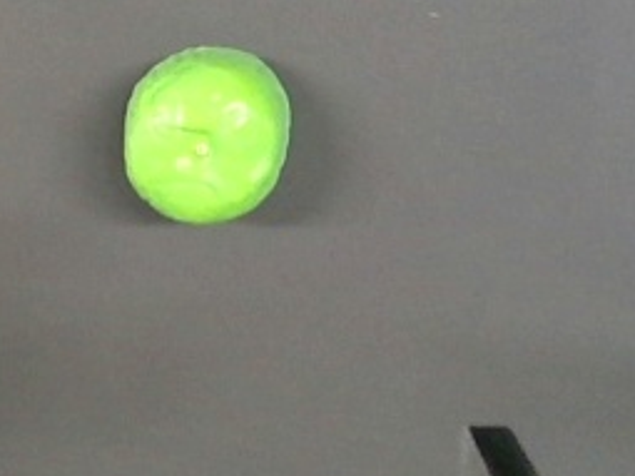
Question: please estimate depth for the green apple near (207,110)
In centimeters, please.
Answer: It's about 38.4cm away.

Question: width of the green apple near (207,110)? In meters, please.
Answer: I'd say 0.066m.

